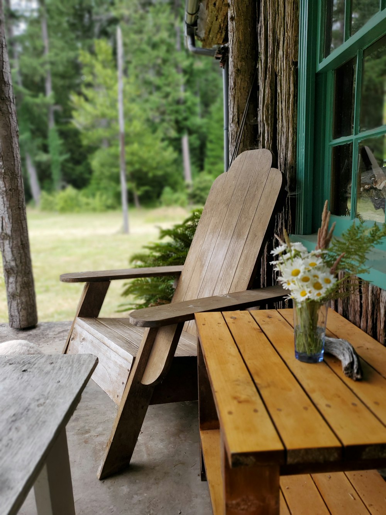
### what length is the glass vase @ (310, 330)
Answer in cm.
13.9 cm

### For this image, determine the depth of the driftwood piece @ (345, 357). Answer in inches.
54.6 in

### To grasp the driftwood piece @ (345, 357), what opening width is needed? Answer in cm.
4.0 cm

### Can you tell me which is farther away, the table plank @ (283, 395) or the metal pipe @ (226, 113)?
the metal pipe

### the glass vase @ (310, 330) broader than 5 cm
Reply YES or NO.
YES

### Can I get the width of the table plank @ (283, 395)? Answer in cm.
8.1 cm

